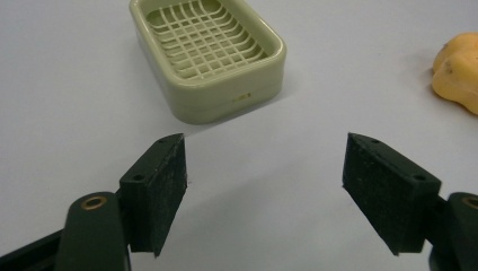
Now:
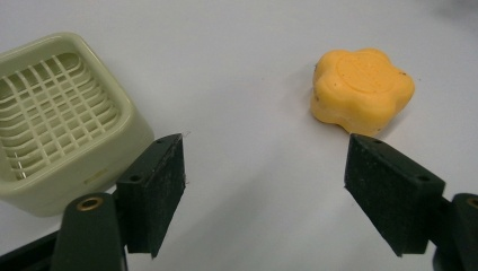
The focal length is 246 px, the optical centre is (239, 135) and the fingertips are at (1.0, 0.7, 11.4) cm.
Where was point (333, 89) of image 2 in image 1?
[473, 62]
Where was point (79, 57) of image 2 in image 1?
[222, 2]
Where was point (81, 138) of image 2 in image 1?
[228, 65]
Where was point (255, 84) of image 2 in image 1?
[372, 57]
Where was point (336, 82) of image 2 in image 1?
[477, 57]
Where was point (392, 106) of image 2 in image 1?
out of view
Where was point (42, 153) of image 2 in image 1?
[196, 70]
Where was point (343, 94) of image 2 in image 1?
out of view
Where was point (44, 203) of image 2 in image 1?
[196, 109]
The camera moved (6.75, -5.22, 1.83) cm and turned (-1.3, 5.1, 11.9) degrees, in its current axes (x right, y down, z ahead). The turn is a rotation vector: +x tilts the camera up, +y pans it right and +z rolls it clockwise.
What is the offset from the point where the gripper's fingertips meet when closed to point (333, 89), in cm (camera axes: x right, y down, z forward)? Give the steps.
In image 1: (473, 62)
Lens distortion: small
Without the rotation = (473, 62) rotated by (1.3, -5.1, -11.9) degrees = (418, 20)
Disparity in x = 418 - 333 = 85 px
Pixels from centre = 418 - 239 = 179 px
Depth = (focal length * move right - pixels from centre * move ahead) / disparity = (246 * 6.75 - 179 * 1.83) / 85 = (1660.5 - 327.57) / 85 = 1332.93 / 85 = 15.7 cm
Right of the camera = (x - centre x) * depth / focal length = (333 - 239) * 15.7 / 246 = 6.0 cm
Down from the camera = (y - centre y) * depth / focal length = (89 - 135) * 15.7 / 246 = -2.9 cm
From the fingertips = (right, down, depth) - fingertips = (6.0, -2.9, 15.7) - (1.0, 0.7, 11.4) = (5.0, -3.6, 4.3) cm
Would the fingertips close on that exact spot? no
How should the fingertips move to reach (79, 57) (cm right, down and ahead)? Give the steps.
In image 1: (222, 2)
Lens distortion: small
Without the rotation = (222, 2) rotated by (1.3, -5.1, -11.9) degrees = (171, 1)
Disparity in x = 171 - 79 = 92 px
Pixels from centre = 171 - 239 = -68 px
Depth = (focal length * move right - pixels from centre * move ahead) / disparity = (246 * 6.75 - (-68) * 1.83) / 92 = (1660.5 - (-124.44)) / 92 = 1784.94 / 92 = 19.4 cm
Right of the camera: about -12.8 cm
Down from the camera: about -6.3 cm
From the fingertips = (right, down, depth) - fingertips = (-12.8, -6.3, 19.4) - (1.0, 0.7, 11.4) = (-13.8, -7.0, 8.0) cm
Would the fingertips close on that exact spot? no
